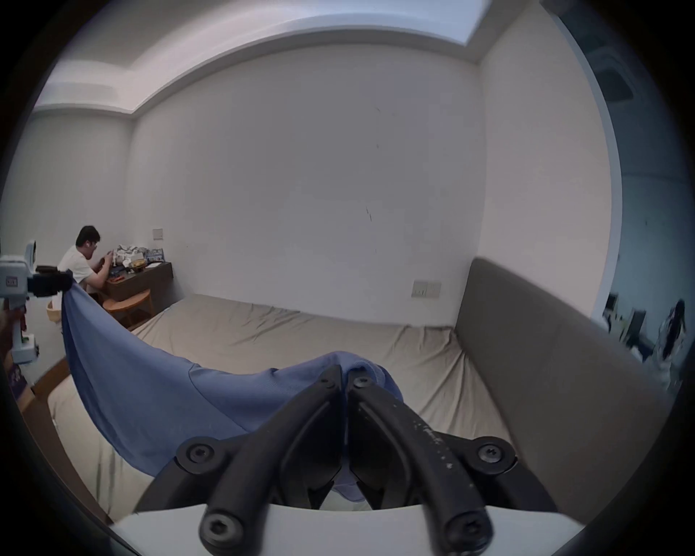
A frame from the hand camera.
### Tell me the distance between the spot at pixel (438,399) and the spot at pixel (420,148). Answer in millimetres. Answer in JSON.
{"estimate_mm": 1246}

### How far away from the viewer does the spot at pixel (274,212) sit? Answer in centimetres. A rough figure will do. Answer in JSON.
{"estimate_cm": 114}

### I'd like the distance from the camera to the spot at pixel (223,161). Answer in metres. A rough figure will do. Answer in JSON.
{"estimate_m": 1.06}

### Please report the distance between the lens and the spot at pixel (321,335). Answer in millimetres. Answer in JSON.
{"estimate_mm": 1101}

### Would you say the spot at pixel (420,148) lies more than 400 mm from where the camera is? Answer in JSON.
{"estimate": true}

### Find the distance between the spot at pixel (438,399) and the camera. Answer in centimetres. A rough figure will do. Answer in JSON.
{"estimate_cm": 69}

